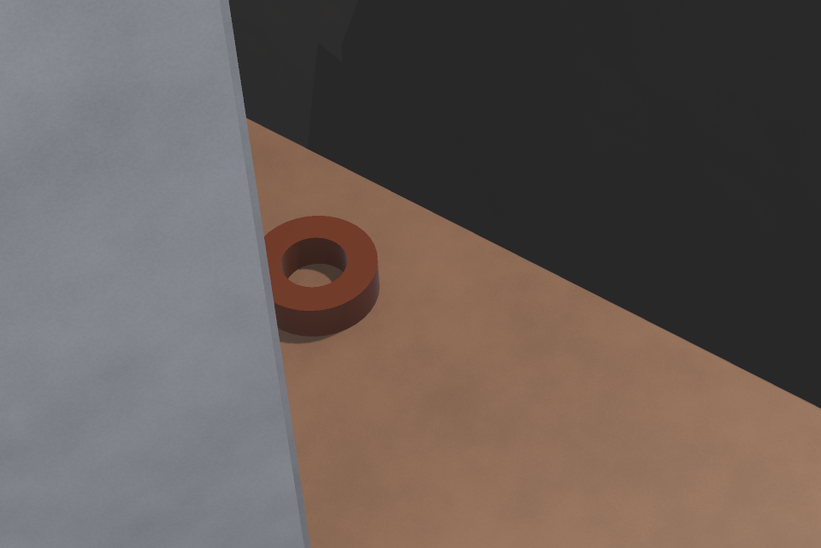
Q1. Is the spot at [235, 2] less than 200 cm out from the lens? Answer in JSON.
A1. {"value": true}

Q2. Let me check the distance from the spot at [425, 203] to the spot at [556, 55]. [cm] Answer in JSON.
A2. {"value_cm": 26}

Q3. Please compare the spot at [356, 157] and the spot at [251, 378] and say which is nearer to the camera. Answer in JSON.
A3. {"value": "spot at [251, 378]"}

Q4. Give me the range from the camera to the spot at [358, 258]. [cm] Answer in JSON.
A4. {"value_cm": 82}

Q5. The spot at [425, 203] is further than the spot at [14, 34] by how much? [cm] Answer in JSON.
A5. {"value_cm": 111}

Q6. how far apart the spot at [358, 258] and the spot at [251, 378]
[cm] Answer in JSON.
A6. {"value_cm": 34}

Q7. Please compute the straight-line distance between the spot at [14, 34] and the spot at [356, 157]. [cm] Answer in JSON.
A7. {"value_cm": 113}

